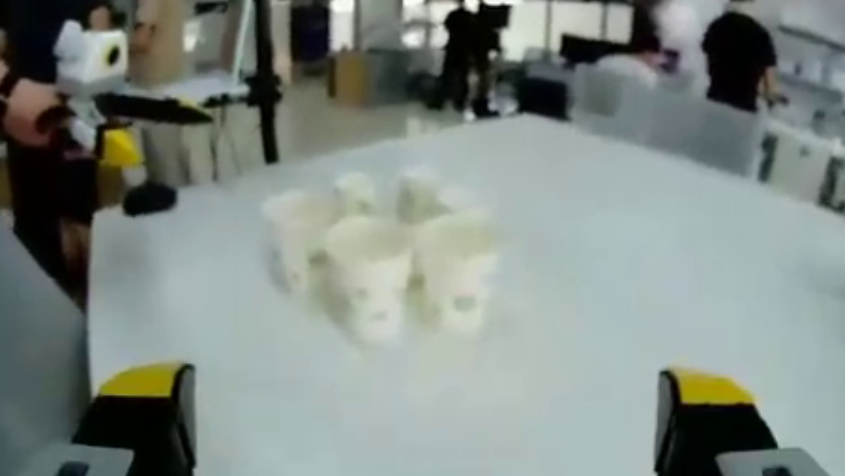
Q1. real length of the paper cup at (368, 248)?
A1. It's about 11 centimeters long.

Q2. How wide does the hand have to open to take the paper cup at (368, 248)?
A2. I'd put it at 6 centimeters.

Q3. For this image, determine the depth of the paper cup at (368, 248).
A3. I'd say 31 centimeters.

